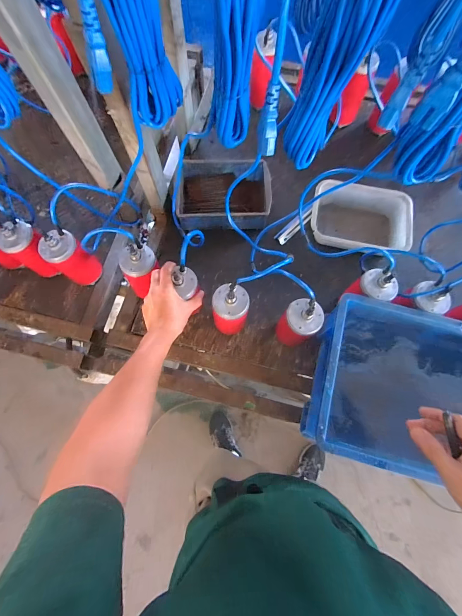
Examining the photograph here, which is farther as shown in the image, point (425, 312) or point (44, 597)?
point (425, 312)

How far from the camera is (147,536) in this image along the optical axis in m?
1.149

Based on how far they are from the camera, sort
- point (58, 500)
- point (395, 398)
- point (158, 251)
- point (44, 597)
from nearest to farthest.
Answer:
point (44, 597), point (58, 500), point (395, 398), point (158, 251)

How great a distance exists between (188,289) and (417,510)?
1.370 metres

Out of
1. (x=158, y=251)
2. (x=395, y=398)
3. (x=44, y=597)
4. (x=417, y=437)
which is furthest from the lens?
(x=158, y=251)

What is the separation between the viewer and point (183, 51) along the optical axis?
595 mm

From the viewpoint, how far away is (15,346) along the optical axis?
2.148ft

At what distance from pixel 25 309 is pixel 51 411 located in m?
0.994

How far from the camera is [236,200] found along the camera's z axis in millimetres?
778

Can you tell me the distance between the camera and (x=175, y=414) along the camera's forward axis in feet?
4.265

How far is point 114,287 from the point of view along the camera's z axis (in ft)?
2.378

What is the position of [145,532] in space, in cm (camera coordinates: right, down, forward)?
(-35.3, 93.4, 115.3)

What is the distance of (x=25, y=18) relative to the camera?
0.358 meters

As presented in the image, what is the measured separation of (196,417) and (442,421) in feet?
3.517

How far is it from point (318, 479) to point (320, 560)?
3.617 feet

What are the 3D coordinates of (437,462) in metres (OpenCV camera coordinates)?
(0.271, 0.203, 0.365)

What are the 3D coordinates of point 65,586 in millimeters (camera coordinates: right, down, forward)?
(-125, 209, 209)

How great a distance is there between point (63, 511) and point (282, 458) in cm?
116.0

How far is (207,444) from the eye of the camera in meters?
1.257

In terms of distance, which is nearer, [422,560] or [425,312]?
[425,312]

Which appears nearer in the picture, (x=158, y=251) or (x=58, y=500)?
(x=58, y=500)

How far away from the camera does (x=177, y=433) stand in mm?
1281

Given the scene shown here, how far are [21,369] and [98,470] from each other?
132.4 centimetres
